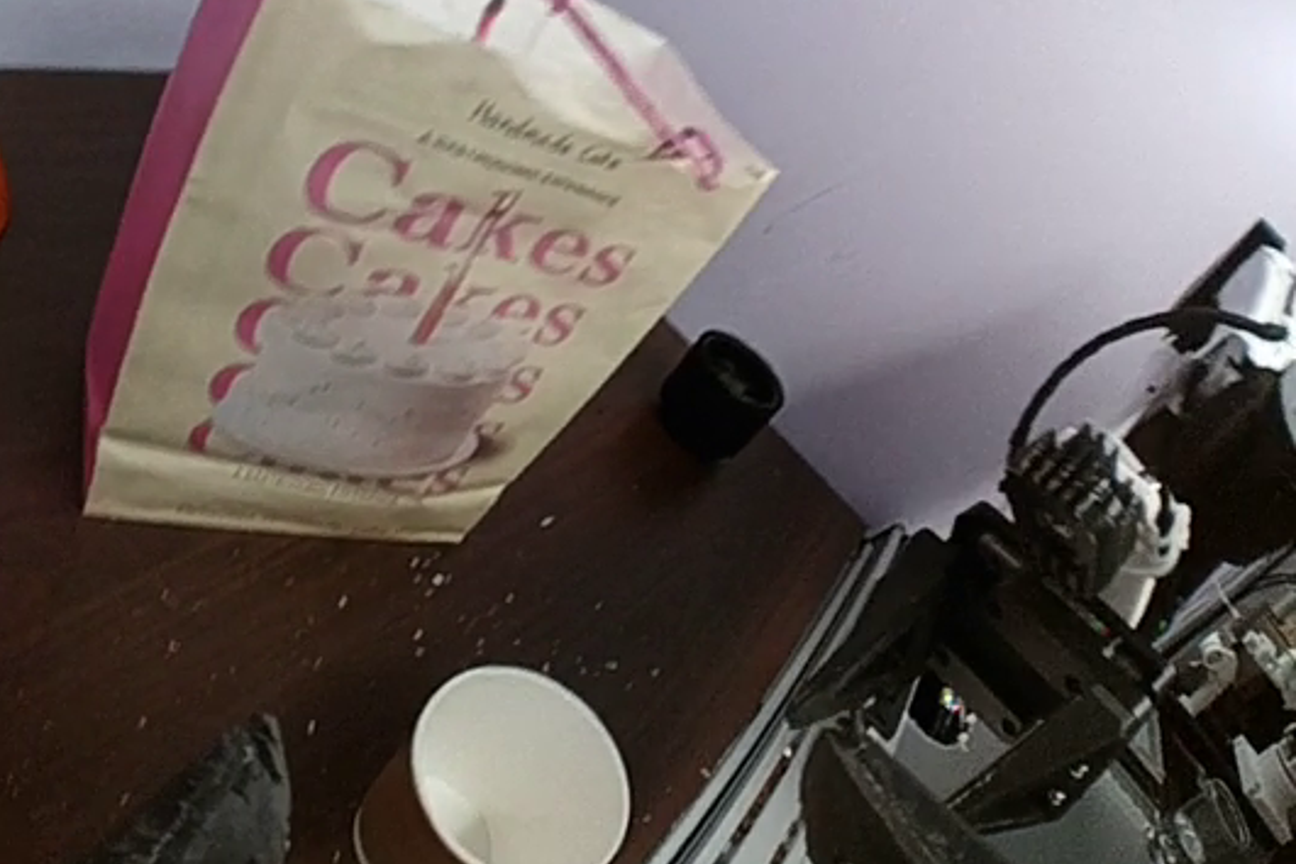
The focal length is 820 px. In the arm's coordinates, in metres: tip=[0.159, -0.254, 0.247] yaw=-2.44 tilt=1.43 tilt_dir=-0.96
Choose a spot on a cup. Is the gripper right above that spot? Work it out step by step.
Cup: pixel (501, 804)
Where the gripper would land: below the image
Offset right in the image ≈ 0.114 m
Offset up in the image ≈ 0.104 m
Image right, in the arm's axes = (cos(yaw), sin(yaw)) = (cos(-2.44), sin(-2.44)) = (-0.764, -0.645)
Image up, in the arm's axes = (-sin(yaw), cos(yaw)) = (0.645, -0.764)
Move = offset right × image right + offset up × image up = 0.114 × (-0.764, -0.645) + 0.104 × (0.645, -0.764) = (-0.020, -0.153) m
Target = tip + move = (0.159, -0.254) + (-0.020, -0.153) = (0.139, -0.407) m
Length of the move = √((-0.020)² + (-0.153)²) = 0.154 m
Lined up (within 0.02 m)? 0.154 ≥ 0.02, so no
